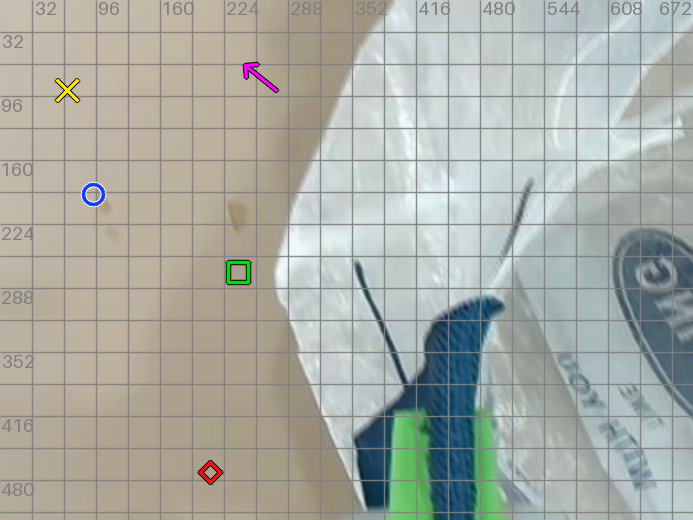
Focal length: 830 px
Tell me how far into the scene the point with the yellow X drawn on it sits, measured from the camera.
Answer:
14in.
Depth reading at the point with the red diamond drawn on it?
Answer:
14in.
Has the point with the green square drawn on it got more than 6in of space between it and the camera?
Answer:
Yes.
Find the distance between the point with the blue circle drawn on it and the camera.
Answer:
14in.
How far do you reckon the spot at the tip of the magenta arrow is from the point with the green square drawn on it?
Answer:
4in.
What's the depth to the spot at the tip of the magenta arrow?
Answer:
15in.
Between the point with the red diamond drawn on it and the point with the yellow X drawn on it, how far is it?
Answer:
7in.
